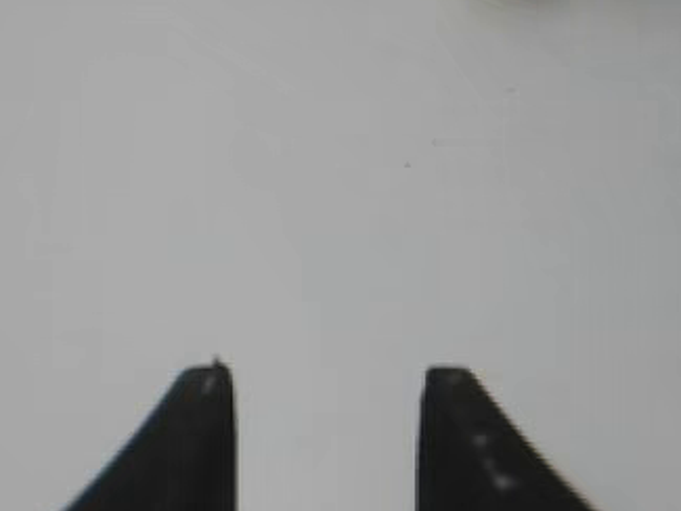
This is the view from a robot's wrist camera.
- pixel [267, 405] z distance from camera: 13 inches.
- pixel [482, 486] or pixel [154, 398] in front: Pixel [482, 486].
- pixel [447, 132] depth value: 16 inches.
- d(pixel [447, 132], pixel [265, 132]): 3 inches.
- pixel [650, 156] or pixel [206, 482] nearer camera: Pixel [206, 482].
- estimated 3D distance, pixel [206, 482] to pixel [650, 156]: 13 inches.
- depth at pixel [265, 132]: 15 inches.
